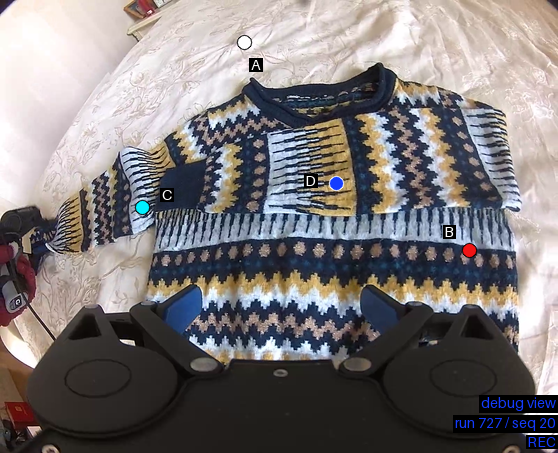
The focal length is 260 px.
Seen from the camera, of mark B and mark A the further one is mark A.
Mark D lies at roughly 0.243 meters from the camera.
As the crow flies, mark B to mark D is 0.144 meters.
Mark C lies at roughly 0.304 meters from the camera.
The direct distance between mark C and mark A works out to 0.355 meters.
